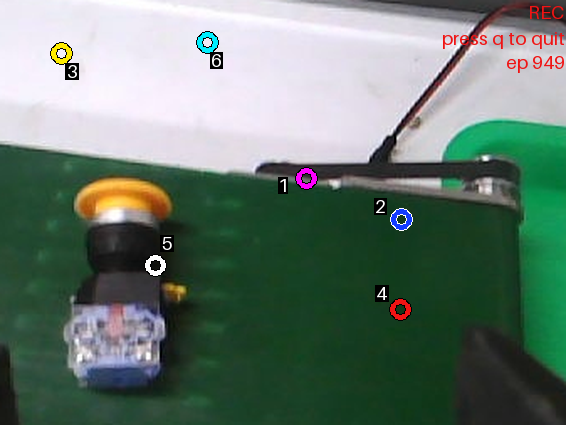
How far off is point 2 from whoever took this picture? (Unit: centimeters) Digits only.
35.5
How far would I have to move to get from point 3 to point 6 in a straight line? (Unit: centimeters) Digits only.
8.6
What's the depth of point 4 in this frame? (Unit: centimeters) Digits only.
33.5
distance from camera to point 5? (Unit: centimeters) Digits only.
32.2
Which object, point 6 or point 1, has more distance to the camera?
point 6
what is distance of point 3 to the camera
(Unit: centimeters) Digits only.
47.1
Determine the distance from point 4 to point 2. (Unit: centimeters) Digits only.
4.1
